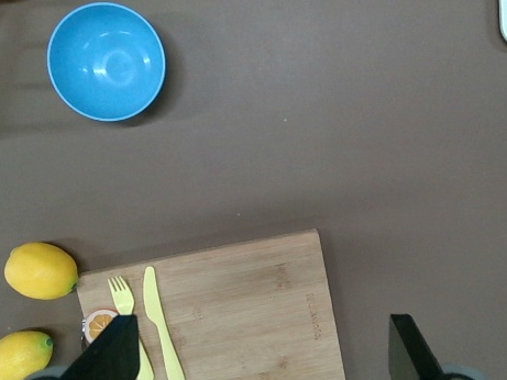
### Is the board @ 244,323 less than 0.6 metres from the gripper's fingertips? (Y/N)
Y

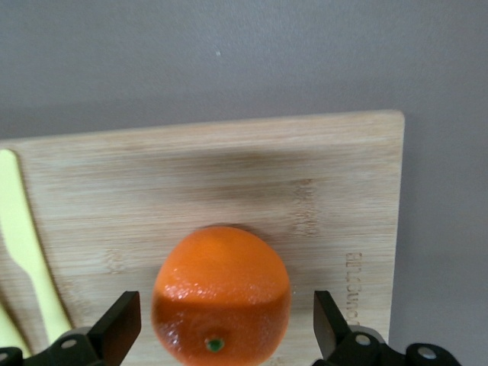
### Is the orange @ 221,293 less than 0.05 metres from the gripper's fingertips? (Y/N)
Y

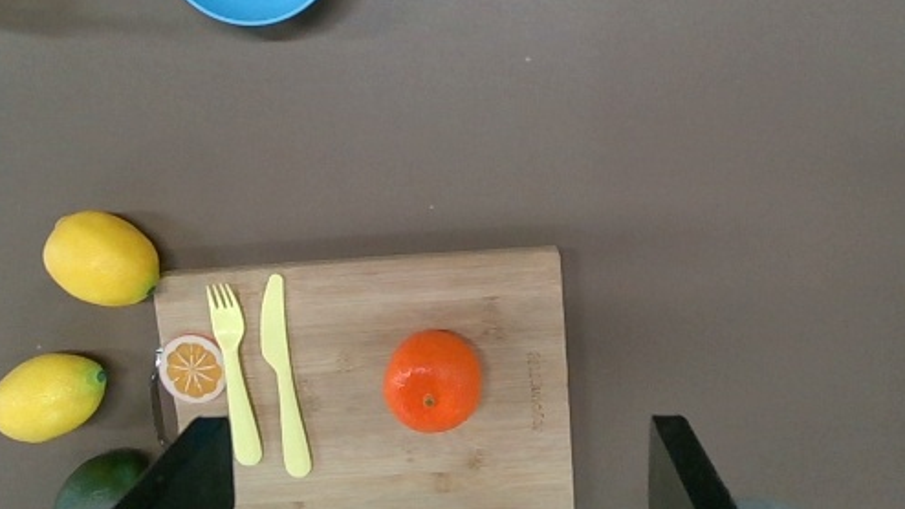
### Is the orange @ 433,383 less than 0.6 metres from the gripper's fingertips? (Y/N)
Y

